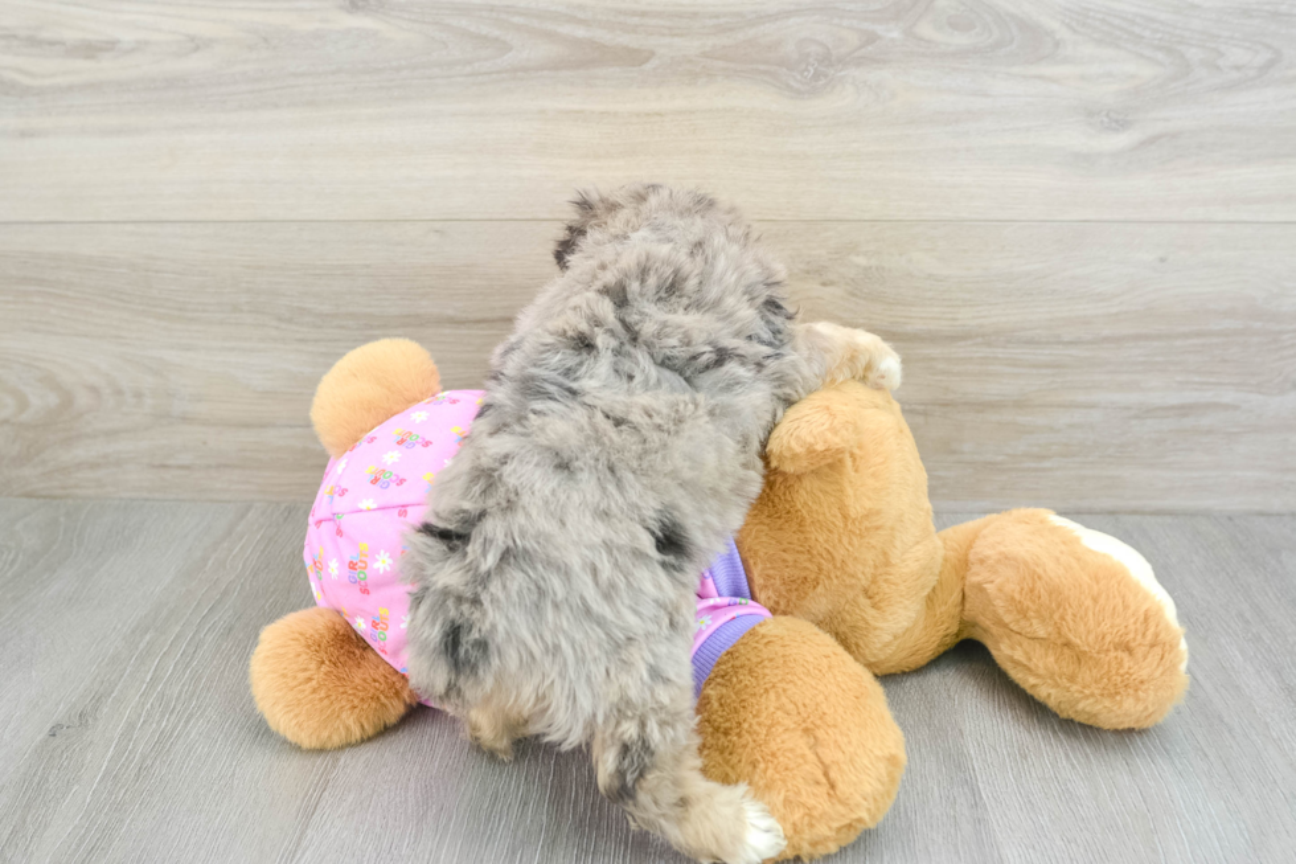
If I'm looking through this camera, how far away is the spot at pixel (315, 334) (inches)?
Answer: It's 30.2 in away.
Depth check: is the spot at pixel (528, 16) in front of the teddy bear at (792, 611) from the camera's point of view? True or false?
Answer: false
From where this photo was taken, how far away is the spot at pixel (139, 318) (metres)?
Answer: 0.777 m, roughly.
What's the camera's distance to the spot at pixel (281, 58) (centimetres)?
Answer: I'd estimate 70.0 cm.
